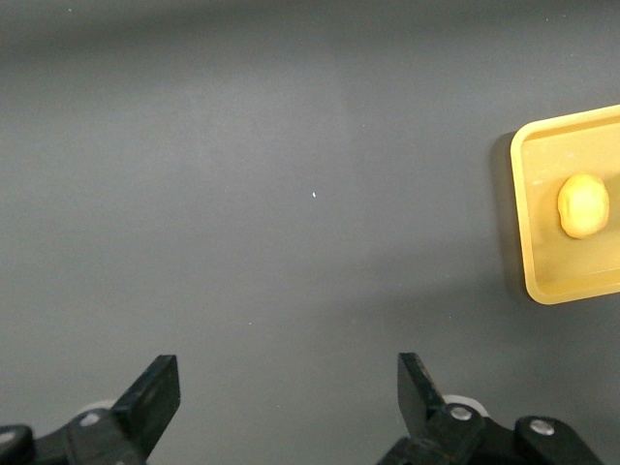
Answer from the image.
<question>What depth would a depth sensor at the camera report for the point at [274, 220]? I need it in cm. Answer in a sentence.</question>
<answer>Along the camera's viewing axis, the point at [274, 220] is 55.8cm out.</answer>
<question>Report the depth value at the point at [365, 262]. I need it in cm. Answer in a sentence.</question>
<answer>From the lens, the point at [365, 262] is about 56.6cm away.</answer>
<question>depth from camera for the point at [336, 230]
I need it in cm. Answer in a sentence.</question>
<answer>The distance between the lens and the point at [336, 230] is 56.0cm.</answer>
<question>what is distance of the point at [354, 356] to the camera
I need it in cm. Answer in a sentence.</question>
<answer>From where the picture was taken, the point at [354, 356] is about 58.6cm away.</answer>
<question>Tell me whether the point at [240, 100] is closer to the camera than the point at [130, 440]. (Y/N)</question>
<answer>N</answer>
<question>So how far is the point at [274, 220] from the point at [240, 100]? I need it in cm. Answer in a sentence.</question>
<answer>A string stretched from the point at [274, 220] to the point at [240, 100] would measure 17.8cm.</answer>
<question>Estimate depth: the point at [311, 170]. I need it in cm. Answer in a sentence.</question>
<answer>Measured from the camera, the point at [311, 170] is 54.8cm away.</answer>
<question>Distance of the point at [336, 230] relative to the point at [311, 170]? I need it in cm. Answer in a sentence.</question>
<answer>A string stretched from the point at [311, 170] to the point at [336, 230] would measure 9.6cm.</answer>
